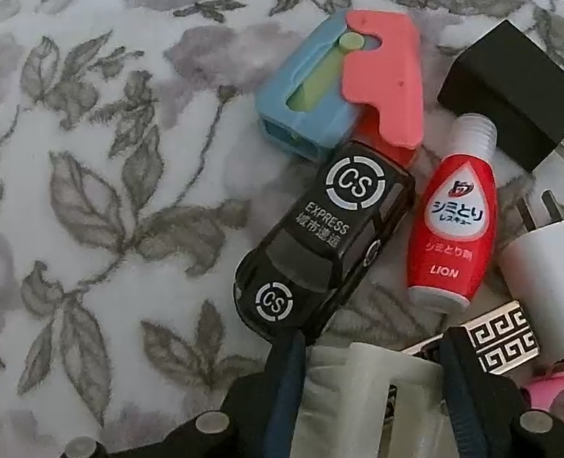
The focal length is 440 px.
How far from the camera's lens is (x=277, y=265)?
12.9 centimetres

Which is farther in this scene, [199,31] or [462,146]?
[199,31]

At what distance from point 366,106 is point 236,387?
104mm

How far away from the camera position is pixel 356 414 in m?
0.088

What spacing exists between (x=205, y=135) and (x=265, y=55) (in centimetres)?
4.6

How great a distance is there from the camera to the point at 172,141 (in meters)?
0.169

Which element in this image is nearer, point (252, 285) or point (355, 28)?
point (252, 285)

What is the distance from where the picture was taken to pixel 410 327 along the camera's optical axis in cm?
13.5

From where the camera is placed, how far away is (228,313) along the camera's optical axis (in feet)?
0.466

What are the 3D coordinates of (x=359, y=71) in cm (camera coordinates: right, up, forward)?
(2.7, 5.8, 15.3)

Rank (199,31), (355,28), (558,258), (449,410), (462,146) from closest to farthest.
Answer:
(449,410)
(558,258)
(462,146)
(355,28)
(199,31)

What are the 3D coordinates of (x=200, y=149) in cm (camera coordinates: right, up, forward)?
(-3.2, 3.0, 16.7)

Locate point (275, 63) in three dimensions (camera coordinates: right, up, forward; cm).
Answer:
(-0.4, 7.0, 18.1)

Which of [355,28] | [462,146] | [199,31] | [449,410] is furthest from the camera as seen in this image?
[199,31]

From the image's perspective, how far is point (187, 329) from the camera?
14.1cm

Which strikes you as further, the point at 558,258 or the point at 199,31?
the point at 199,31

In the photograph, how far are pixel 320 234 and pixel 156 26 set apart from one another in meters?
0.144

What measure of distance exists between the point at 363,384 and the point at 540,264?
6.8 centimetres

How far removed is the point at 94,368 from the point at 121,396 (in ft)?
0.046

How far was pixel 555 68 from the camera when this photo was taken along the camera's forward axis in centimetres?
14.1

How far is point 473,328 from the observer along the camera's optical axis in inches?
4.70

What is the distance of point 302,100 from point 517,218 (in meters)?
0.090

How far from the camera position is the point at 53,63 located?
7.64 inches
